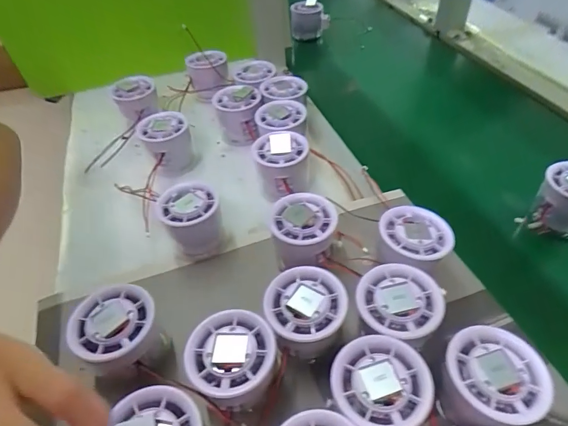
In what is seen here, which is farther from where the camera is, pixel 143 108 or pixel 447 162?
pixel 447 162

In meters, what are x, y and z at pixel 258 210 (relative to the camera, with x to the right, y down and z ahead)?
(-0.026, -0.003, 0.411)

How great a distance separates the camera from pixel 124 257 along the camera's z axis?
38.3 centimetres

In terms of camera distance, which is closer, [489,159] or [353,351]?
[353,351]

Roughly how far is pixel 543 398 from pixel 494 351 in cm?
3.3

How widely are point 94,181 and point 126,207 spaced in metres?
0.07

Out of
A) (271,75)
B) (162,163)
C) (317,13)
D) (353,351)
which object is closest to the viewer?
(353,351)

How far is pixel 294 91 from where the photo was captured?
47.6 centimetres

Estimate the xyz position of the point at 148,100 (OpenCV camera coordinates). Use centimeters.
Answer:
(-17.1, -14.1, 50.2)

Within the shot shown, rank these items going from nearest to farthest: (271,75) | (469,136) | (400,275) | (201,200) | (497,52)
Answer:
(400,275)
(201,200)
(271,75)
(497,52)
(469,136)

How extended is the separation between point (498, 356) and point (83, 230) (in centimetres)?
39.0

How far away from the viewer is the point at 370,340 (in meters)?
0.25

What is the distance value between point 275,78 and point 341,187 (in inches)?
6.75

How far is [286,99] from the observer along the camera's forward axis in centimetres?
46.3

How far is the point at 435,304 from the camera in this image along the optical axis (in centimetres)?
26.7

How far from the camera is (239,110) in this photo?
462mm

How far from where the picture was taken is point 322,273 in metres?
0.29

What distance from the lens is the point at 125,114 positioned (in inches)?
20.41

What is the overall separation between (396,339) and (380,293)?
36 millimetres

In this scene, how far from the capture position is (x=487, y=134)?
83.8 cm

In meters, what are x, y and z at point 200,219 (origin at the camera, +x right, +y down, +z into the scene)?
(-0.071, 0.006, 0.340)

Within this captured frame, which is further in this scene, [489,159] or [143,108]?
[489,159]

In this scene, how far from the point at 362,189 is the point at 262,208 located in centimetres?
10.8
